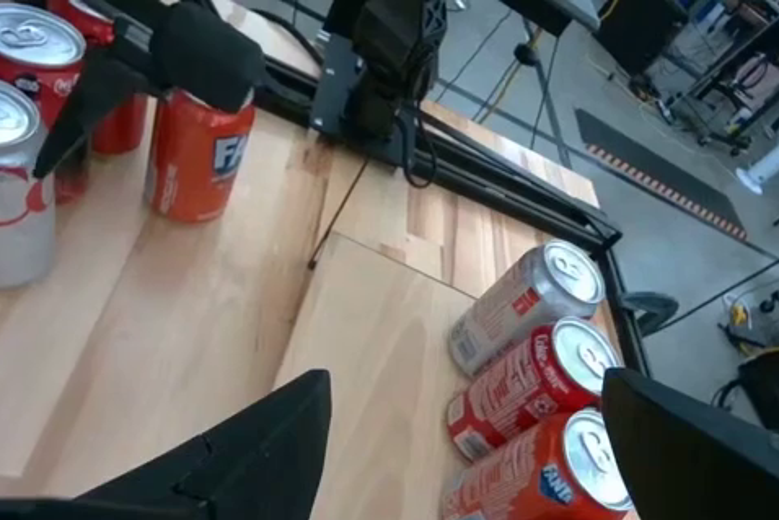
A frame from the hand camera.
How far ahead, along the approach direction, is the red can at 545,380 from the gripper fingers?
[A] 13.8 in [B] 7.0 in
B
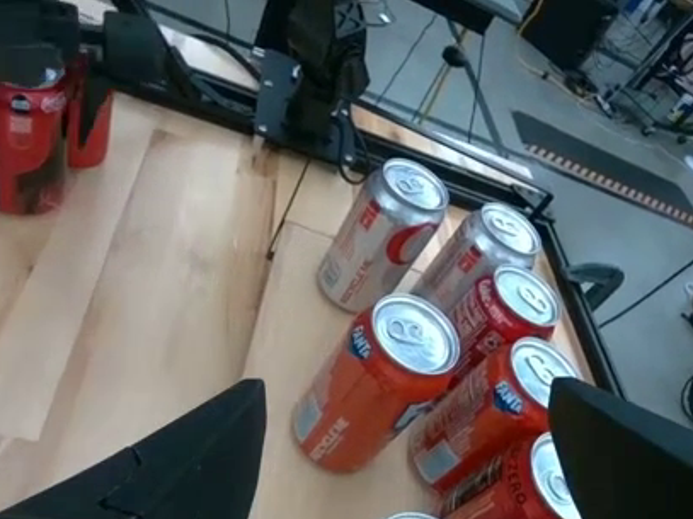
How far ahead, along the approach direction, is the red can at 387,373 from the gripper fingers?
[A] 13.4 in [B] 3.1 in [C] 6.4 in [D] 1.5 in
C
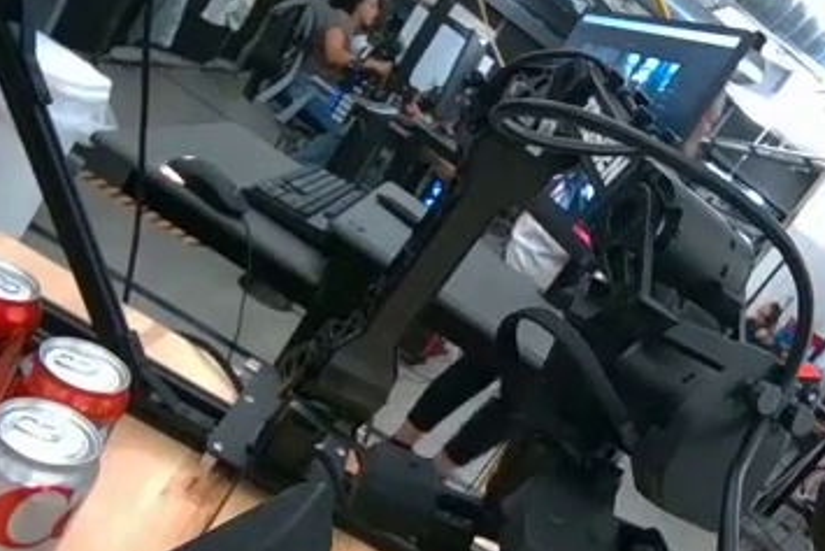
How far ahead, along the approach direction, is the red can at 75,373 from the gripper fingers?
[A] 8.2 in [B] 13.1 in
B
